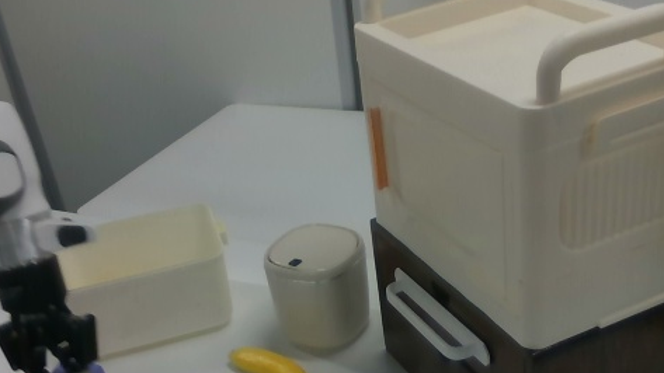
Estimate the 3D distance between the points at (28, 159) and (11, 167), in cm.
6.0
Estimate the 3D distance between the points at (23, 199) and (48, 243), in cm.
5.4
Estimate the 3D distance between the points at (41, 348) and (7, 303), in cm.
7.4
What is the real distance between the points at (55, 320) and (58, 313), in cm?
0.9
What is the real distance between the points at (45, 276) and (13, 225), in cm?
6.9
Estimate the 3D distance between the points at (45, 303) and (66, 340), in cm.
5.7
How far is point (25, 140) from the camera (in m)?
0.947
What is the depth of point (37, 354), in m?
1.017
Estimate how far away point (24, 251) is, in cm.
94.0
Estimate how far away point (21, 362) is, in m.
1.029
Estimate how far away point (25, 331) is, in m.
0.990
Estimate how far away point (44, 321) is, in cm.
98.4
